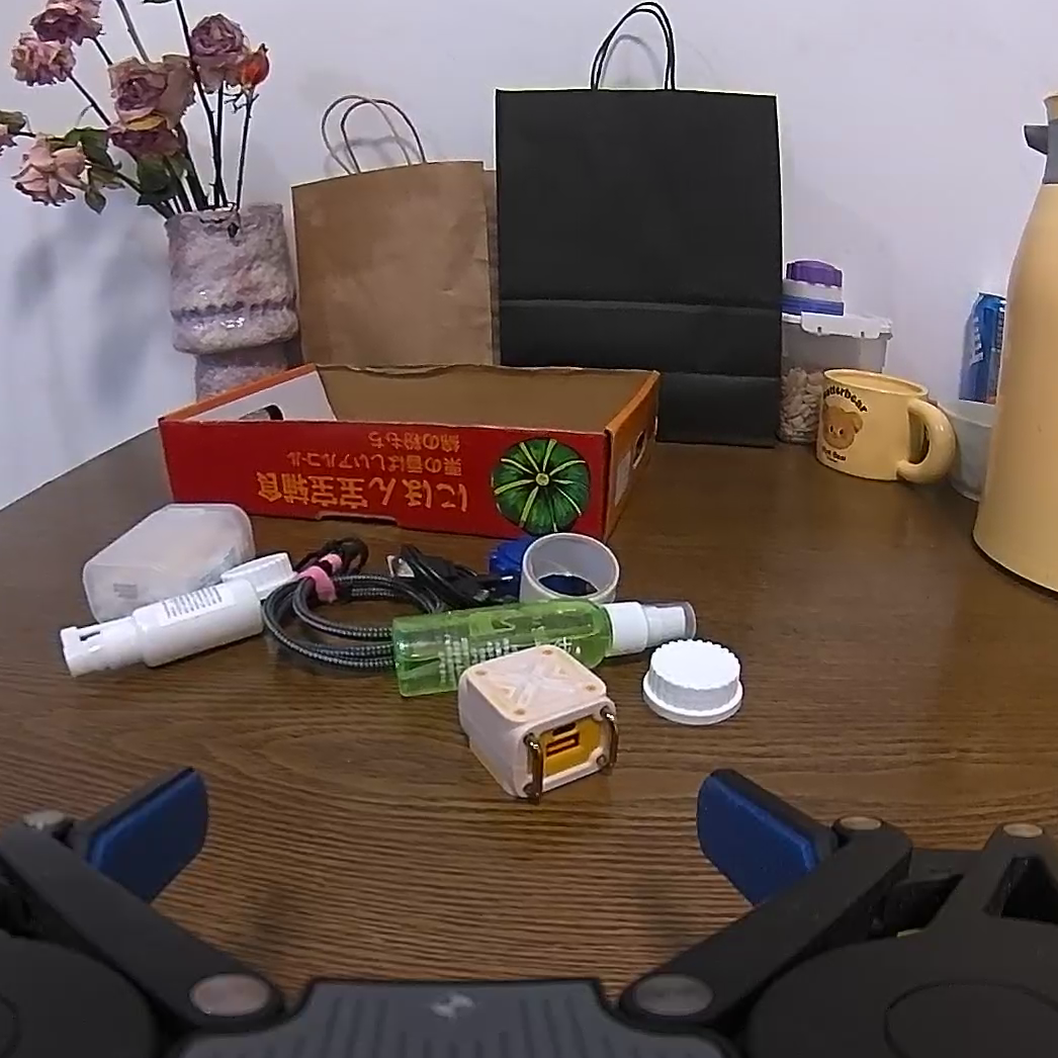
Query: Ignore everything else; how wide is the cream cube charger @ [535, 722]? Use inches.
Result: 2.1in
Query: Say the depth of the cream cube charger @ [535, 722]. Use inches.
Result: 9.3in
